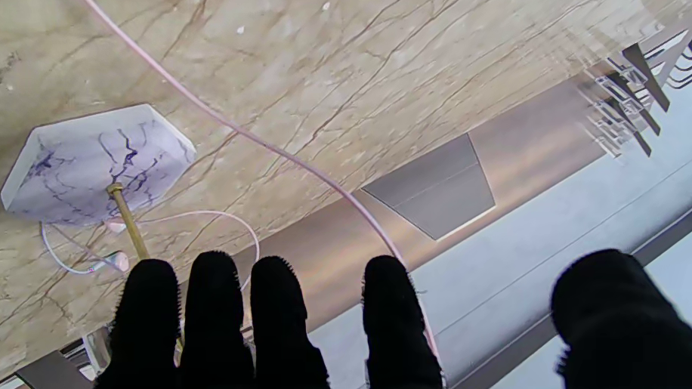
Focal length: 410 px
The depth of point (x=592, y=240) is 0.673 m.
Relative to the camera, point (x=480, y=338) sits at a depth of 0.573 m.
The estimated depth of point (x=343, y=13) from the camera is 0.235 m.
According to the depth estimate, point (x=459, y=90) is 0.457 m from the camera.
